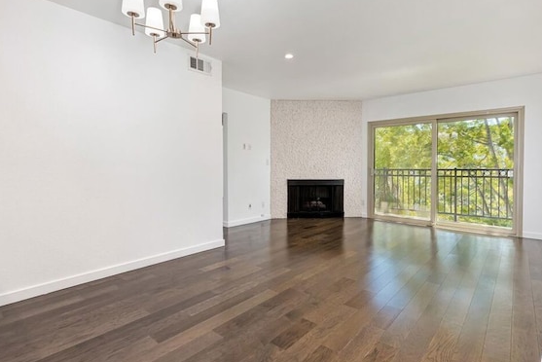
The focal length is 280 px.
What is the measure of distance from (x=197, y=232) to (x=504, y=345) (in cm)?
308

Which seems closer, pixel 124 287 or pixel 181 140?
pixel 124 287

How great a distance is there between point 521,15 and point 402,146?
129 inches

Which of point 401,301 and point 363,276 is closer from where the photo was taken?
point 401,301

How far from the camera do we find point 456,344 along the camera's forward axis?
1.75 m

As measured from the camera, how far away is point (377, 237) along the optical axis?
433cm

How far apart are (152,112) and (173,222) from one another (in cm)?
131

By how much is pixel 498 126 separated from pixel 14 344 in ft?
20.9

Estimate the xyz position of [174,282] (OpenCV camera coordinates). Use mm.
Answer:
(-926, 975, 2734)

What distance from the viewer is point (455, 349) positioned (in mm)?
1707

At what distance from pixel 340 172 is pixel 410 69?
2641mm

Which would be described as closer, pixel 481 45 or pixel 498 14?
pixel 498 14

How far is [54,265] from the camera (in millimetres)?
2568

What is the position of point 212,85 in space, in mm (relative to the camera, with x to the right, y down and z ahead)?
(-782, -1291, 3698)

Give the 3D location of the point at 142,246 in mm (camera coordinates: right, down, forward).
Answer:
(-1424, 724, 3143)

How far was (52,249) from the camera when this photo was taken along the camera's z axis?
2.55 meters

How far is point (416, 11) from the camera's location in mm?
2444

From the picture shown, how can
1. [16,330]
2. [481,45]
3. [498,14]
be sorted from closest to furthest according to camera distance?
[16,330] < [498,14] < [481,45]

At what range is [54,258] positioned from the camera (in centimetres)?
256

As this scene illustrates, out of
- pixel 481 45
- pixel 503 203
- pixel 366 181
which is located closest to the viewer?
pixel 481 45

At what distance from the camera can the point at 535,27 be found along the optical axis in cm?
269

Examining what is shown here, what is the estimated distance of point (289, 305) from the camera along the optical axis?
89.2 inches

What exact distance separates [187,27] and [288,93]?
9.36ft
